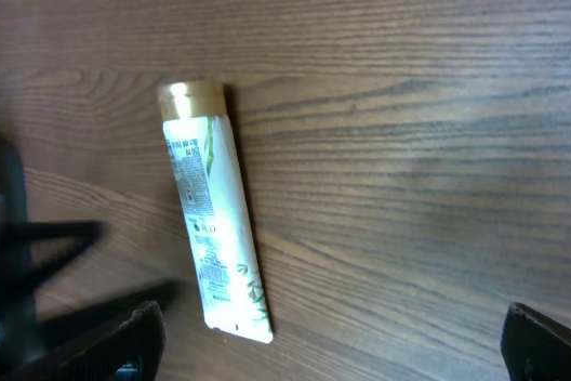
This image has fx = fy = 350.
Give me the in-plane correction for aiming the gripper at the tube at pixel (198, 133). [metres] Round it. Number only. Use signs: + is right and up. [-0.10, 0.00]
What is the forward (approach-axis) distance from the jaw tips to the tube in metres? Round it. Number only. 0.18
